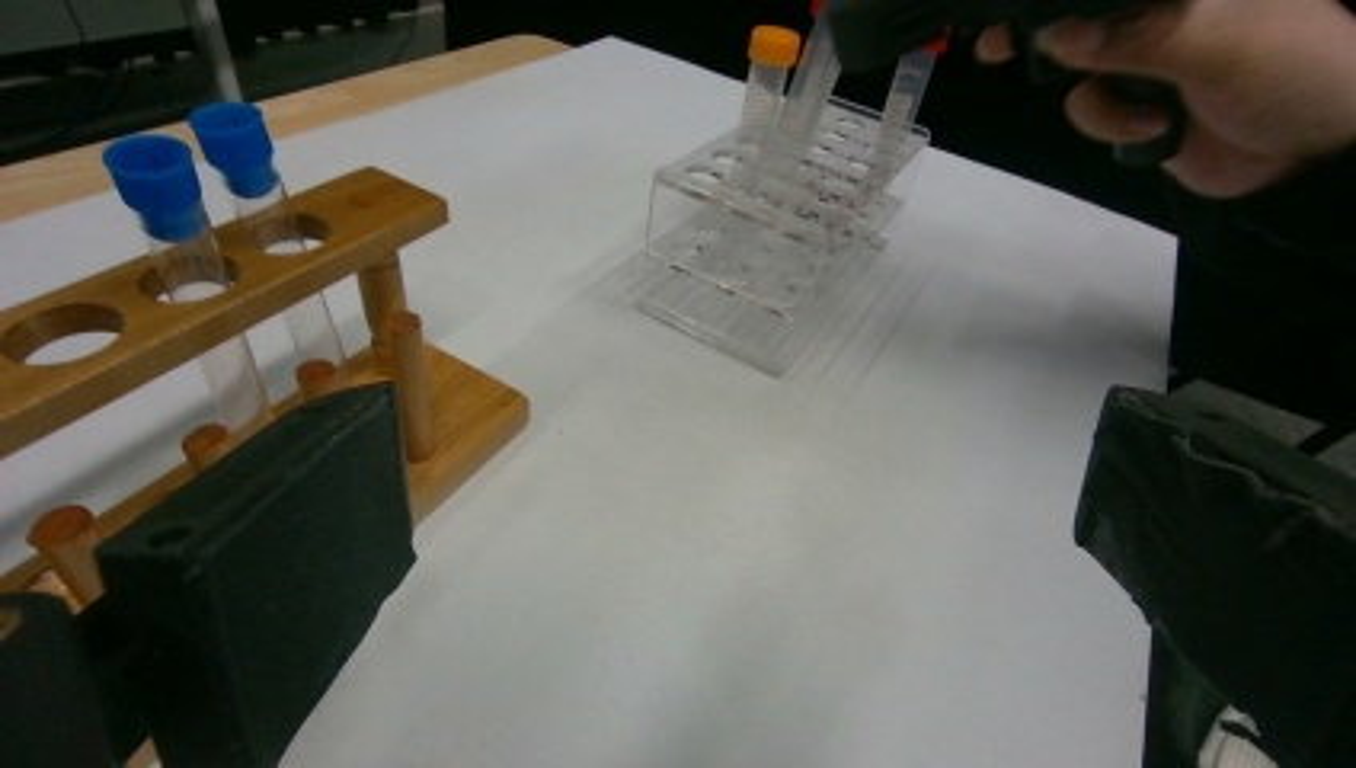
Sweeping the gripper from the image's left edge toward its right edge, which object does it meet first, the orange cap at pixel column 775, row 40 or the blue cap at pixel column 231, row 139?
the blue cap
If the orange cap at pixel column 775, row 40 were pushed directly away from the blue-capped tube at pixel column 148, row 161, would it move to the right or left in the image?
right
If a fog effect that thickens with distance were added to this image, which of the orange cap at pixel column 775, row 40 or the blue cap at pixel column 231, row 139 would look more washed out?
the orange cap
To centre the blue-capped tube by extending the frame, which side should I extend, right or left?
left
